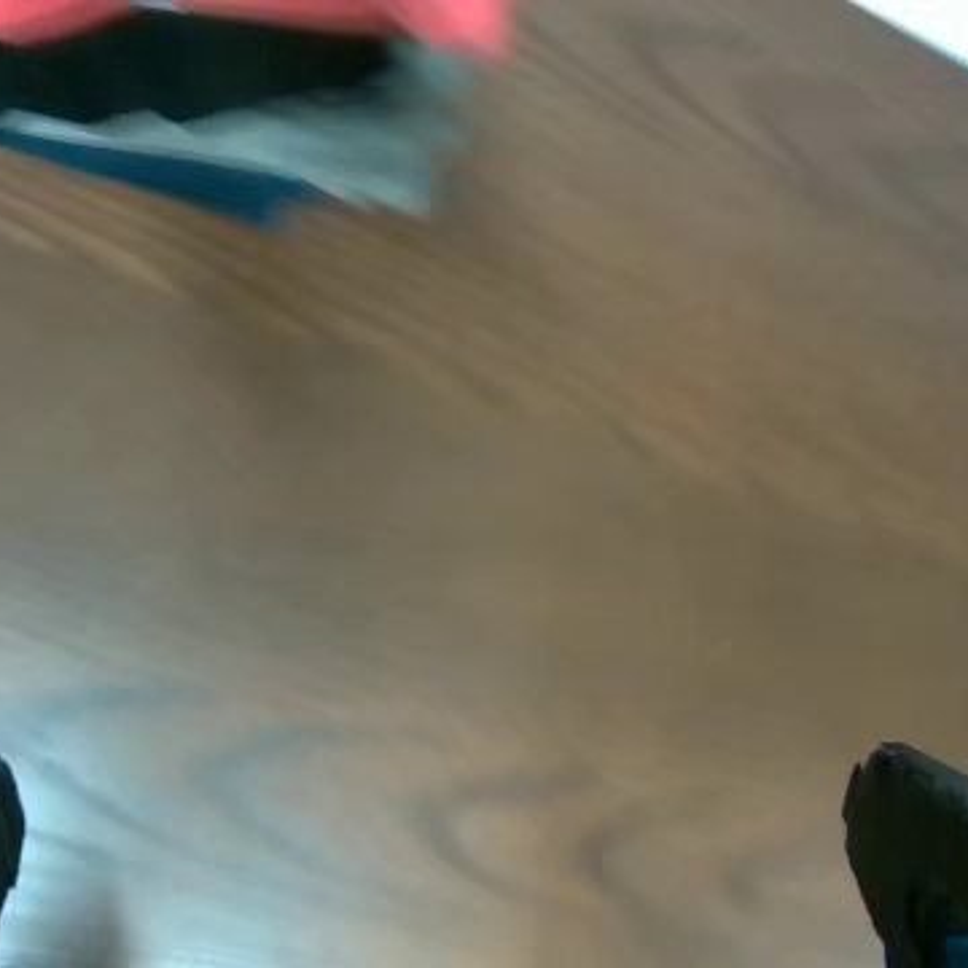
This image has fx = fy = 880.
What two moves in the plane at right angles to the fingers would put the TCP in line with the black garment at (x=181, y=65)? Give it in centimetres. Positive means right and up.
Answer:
(-10.8, +7.1)
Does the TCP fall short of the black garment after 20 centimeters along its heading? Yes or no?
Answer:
yes
